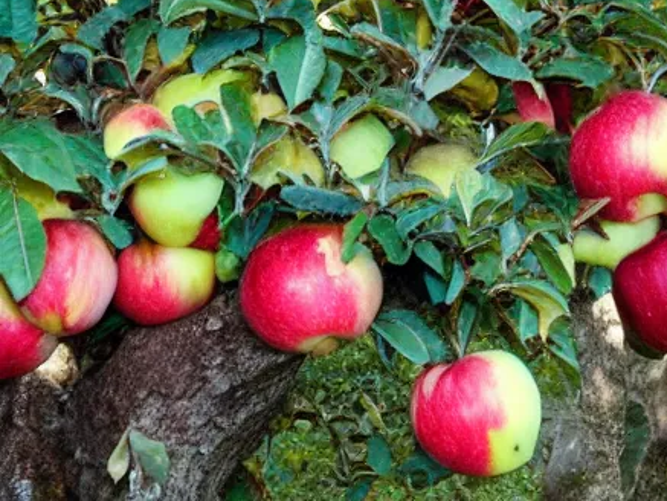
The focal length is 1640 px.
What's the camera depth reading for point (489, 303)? 39.7 in
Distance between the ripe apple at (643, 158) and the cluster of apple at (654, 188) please 1.0 in
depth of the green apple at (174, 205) 37.1 in
